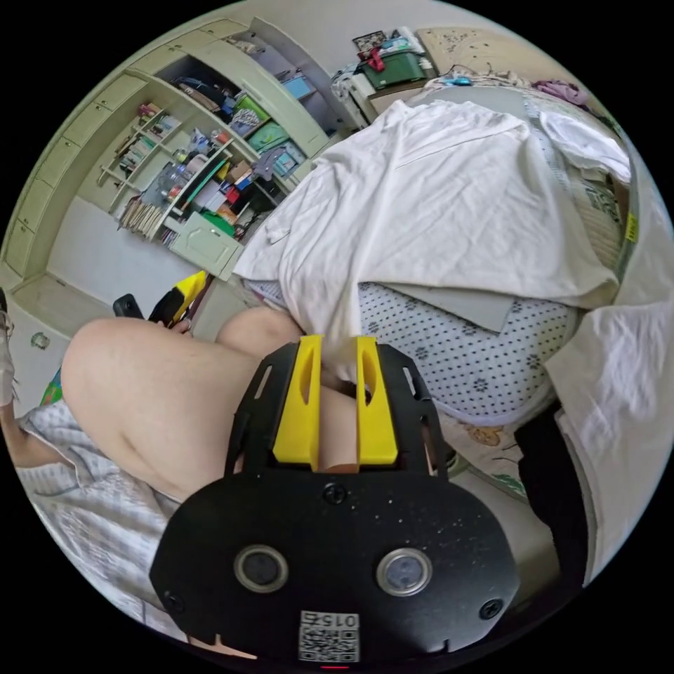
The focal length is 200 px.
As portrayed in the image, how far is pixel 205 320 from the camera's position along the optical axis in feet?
6.513

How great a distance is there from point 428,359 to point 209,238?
220.2 centimetres

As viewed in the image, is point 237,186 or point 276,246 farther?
point 237,186

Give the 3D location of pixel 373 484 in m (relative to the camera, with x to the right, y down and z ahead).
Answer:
(0.010, 0.040, 0.047)

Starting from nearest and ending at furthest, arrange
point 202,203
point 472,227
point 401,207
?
point 472,227, point 401,207, point 202,203

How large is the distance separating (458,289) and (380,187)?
22.2cm

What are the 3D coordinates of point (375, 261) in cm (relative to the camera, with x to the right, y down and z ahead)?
(4.1, -8.5, 20.1)

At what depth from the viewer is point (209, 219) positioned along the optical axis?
5.174 ft

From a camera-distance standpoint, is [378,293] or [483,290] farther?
[378,293]

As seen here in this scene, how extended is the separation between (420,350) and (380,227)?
0.513ft

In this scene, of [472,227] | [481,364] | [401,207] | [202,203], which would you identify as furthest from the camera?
[202,203]

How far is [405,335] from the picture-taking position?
16.9 centimetres

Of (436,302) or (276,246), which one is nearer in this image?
(436,302)

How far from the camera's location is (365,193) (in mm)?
262

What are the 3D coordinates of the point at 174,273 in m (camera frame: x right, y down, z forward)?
(-2.064, -0.858, 1.953)

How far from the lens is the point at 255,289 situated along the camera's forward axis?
1.141 feet

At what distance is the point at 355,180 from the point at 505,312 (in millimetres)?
341

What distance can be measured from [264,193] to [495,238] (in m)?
2.158

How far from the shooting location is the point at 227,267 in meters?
1.857

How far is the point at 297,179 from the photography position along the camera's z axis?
1.746m

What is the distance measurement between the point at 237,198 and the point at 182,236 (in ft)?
2.604

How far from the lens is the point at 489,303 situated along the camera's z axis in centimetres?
12.6

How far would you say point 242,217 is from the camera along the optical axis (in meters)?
2.049
